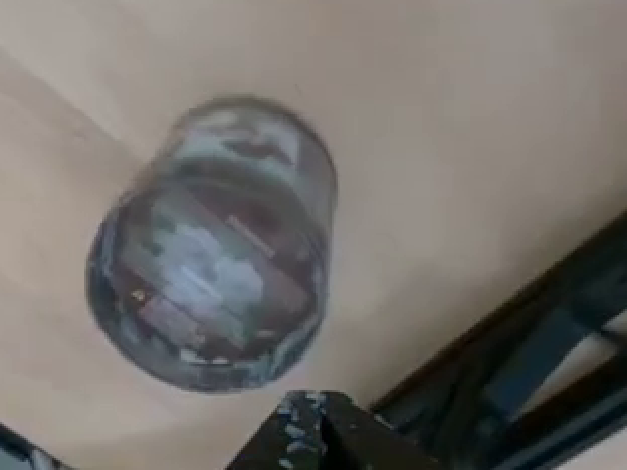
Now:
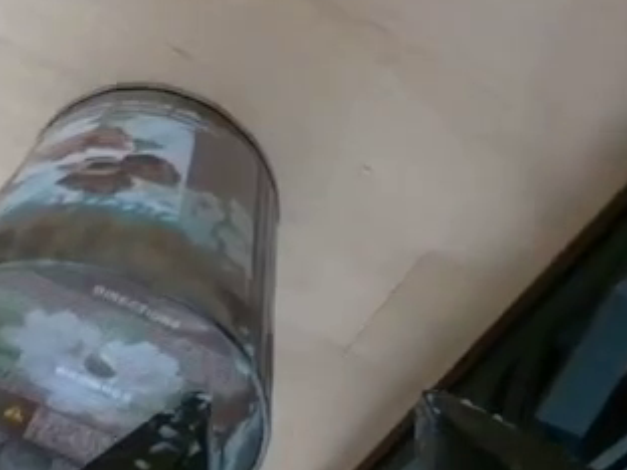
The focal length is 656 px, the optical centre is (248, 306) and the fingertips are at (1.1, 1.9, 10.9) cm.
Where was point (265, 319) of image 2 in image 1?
[325, 269]
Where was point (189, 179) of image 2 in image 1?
[298, 166]
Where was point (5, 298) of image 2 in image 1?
[167, 210]
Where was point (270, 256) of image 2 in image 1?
[331, 230]
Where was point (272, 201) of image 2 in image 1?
[335, 198]
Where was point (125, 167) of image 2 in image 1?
[261, 147]
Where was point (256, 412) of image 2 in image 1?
[303, 330]
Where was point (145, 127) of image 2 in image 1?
[270, 127]
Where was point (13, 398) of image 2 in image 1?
[141, 283]
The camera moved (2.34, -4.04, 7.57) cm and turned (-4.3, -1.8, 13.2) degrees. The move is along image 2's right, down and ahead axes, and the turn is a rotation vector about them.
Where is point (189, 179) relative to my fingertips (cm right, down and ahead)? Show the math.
Match in image 1: (298, 166)
Lens distortion: small
Without the rotation = (298, 166) rotated by (4.3, 1.8, -13.2) degrees = (280, 103)
Disparity in x = 280 − 189 = 91 px
Pixels from centre = 280 − 248 = 32 px
Depth = (focal length × move right − pixels from centre × move ahead) ÷ disparity = (656 × 2.34 − 32 × 7.57) ÷ 91 = (1535.04 − 242.24) ÷ 91 = 1292.8 ÷ 91 = 14.2 cm
Right of the camera = (x − centre x) × depth ÷ focal length = (189 − 248) × 14.2 ÷ 656 = -1.3 cm
Down from the camera = (y − centre y) × depth ÷ focal length = (179 − 306) × 14.2 ÷ 656 = -2.7 cm
Offset = (right, down, depth) − fingertips = (-1.3, -2.7, 14.2) − (1.1, 1.9, 10.9) = (-2.4, -4.6, 3.3) cm
Between the fingers? no
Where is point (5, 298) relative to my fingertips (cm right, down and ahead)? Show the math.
Match in image 1: (167, 210)
Lens distortion: small
Without the rotation = (167, 210) rotated by (4.3, 1.8, -13.2) degrees = (161, 179)
Disparity in x = 161 − 5 = 156 px
Pixels from centre = 161 − 248 = -87 px
Depth = (focal length × move right − pixels from centre × move ahead) ÷ disparity = (656 × 2.34 − (-87) × 7.57) ÷ 156 = (1535.04 − (-658.59)) ÷ 156 = 2193.63 ÷ 156 = 14.1 cm
Right of the camera = (x − centre x) × depth ÷ focal length = (5 − 248) × 14.1 ÷ 656 = -5.2 cm
Down from the camera = (y − centre y) × depth ÷ focal length = (298 − 306) × 14.1 ÷ 656 = -0.2 cm
Offset = (right, down, depth) − fingertips = (-5.2, -0.2, 14.1) − (1.1, 1.9, 10.9) = (-6.3, -2.1, 3.2) cm
Between the fingers? no
